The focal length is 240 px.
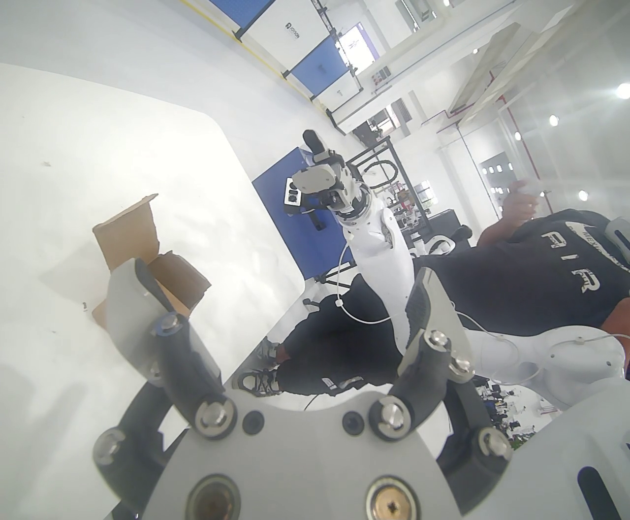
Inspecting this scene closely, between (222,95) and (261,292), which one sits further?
(222,95)

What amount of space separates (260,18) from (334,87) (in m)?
2.371

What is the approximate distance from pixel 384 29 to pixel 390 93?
135.7cm

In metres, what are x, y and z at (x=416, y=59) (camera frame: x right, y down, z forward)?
(2.272, -4.136, 4.609)

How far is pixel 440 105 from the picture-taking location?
631.5cm

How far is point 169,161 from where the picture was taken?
48.7 cm

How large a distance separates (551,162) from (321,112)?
5.341 meters

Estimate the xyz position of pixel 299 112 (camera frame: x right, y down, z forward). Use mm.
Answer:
(-112, -2648, 4177)

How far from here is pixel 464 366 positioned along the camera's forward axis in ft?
0.259

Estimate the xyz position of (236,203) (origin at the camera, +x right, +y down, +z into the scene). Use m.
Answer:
(-0.186, -0.148, 0.621)

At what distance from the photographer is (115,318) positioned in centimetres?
7.3

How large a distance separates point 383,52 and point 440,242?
4891 millimetres

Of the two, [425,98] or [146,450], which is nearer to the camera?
[146,450]

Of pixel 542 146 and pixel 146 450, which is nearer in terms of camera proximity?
pixel 146 450

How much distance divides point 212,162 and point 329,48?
4819 millimetres

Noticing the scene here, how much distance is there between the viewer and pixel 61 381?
9.19 inches

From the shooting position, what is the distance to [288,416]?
0.195ft

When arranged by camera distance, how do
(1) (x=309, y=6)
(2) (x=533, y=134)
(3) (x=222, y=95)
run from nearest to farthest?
(3) (x=222, y=95), (1) (x=309, y=6), (2) (x=533, y=134)

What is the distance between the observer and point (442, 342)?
3.15 inches

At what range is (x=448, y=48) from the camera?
4239mm

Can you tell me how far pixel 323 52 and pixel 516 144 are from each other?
5.349 m

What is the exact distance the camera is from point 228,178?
25.05 inches

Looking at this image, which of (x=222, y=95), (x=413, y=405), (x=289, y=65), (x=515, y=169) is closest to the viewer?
(x=413, y=405)
